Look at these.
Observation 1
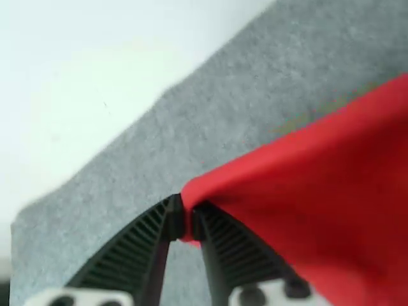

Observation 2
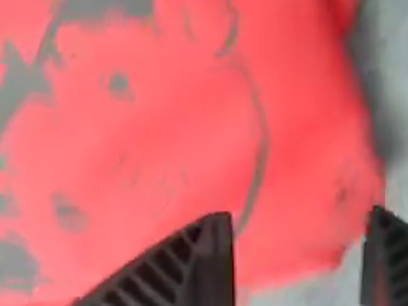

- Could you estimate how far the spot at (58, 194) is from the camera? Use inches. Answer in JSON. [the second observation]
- {"answer_in": 8.4}
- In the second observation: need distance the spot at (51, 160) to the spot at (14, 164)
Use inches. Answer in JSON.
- {"answer_in": 0.5}
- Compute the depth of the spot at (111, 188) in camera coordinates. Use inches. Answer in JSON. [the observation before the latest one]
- {"answer_in": 15.2}
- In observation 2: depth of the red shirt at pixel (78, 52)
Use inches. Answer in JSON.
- {"answer_in": 8.1}
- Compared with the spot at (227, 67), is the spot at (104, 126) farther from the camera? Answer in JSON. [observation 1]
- {"answer": true}
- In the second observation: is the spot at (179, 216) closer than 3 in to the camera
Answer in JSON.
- {"answer": false}
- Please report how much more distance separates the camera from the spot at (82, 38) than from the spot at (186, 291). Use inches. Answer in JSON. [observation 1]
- {"answer_in": 1.8}
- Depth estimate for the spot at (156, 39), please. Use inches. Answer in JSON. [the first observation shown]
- {"answer_in": 13.7}
